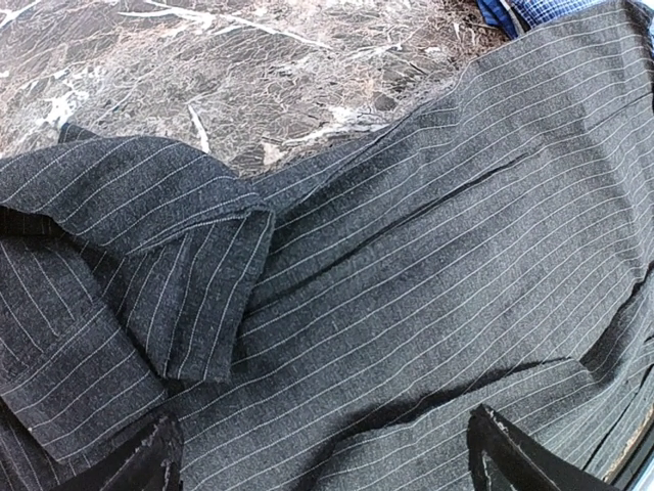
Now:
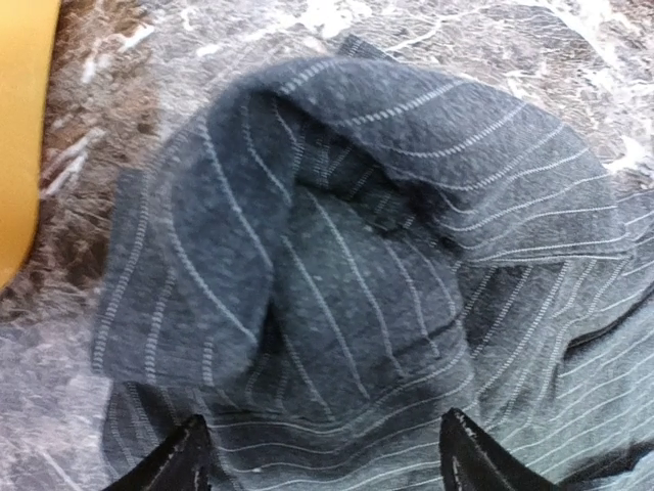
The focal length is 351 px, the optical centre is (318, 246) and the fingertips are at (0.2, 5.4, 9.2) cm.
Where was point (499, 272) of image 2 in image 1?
[146, 257]
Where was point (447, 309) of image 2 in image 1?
[76, 287]
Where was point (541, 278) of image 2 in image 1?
[168, 253]
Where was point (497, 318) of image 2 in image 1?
[140, 290]
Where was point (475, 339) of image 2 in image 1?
[129, 308]
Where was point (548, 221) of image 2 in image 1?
[167, 209]
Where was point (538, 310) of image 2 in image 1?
[165, 277]
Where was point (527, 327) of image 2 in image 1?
[159, 292]
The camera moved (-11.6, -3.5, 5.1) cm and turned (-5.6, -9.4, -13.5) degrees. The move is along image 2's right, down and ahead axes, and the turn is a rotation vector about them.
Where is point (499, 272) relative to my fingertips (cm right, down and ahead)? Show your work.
In image 1: (146, 257)
Lens distortion: too large to triangulate
Depth ≈ 10.9 cm
Right of the camera ≈ 6.2 cm
Down from the camera ≈ 0.9 cm
From the fingertips = (right, down, depth) − fingertips = (6.2, 0.9, 10.9) − (0.2, 5.4, 9.2) = (6.0, -4.5, 1.7) cm
Between the fingers? no
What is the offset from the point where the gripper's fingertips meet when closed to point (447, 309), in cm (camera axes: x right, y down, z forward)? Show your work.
In image 1: (76, 287)
Lens distortion: too large to triangulate
Depth ≈ 8.9 cm
Right of the camera ≈ 3.4 cm
Down from the camera ≈ 1.7 cm
From the fingertips = (right, down, depth) − fingertips = (3.4, 1.7, 8.9) − (0.2, 5.4, 9.2) = (3.2, -3.7, -0.3) cm
Between the fingers? no
